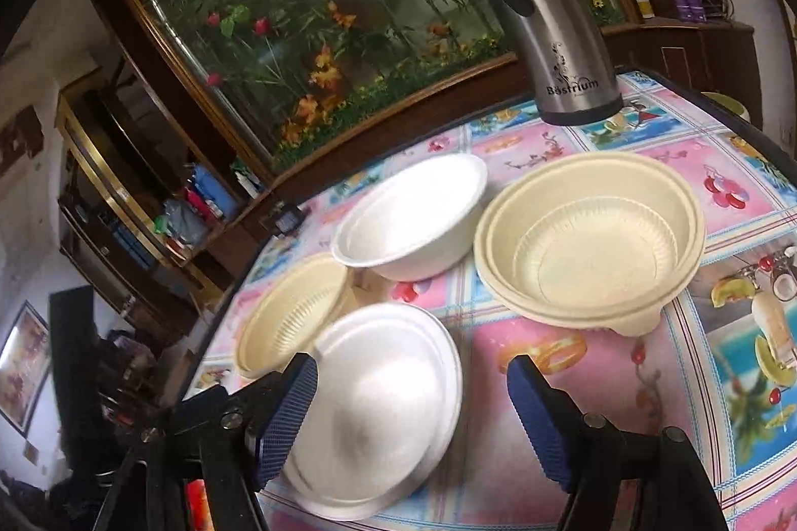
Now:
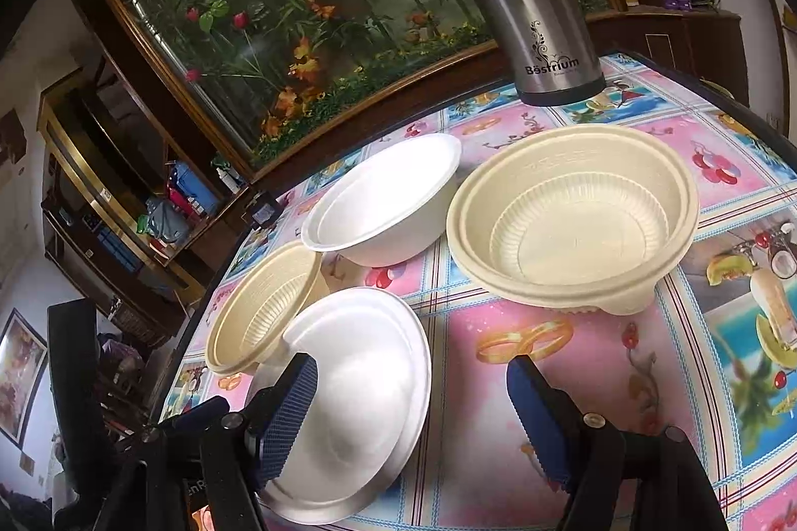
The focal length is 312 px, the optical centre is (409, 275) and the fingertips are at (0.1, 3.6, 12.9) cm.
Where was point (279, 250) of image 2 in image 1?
[306, 261]
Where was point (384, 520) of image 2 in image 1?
[409, 519]
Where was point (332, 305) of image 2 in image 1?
[363, 318]
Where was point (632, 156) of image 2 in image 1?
[647, 183]
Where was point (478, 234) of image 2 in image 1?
[503, 254]
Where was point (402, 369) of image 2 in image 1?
[431, 380]
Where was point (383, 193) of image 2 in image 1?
[412, 211]
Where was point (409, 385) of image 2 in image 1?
[439, 395]
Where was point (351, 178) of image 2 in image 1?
[378, 194]
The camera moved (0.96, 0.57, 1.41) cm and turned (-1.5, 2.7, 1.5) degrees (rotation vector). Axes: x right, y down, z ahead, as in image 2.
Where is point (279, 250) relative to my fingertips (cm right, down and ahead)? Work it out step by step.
Match in image 1: (306, 261)
Lens distortion: too large to triangulate
Estimated depth ≈ 29.4 cm
Right of the camera ≈ -13.1 cm
Down from the camera ≈ -2.5 cm
Offset = (right, down, depth) - fingertips = (-13.1, -2.5, 29.4) - (0.1, 3.6, 12.9) = (-13.2, -6.1, 16.5) cm
Between the fingers? no
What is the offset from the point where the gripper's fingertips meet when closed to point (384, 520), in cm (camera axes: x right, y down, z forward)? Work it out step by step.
Match in image 1: (409, 519)
Lens distortion: too large to triangulate
Estimated depth ≈ 12.4 cm
Right of the camera ≈ -1.3 cm
Down from the camera ≈ 12.7 cm
Offset = (right, down, depth) - fingertips = (-1.3, 12.7, 12.4) - (0.1, 3.6, 12.9) = (-1.4, 9.1, -0.5) cm
Between the fingers? no
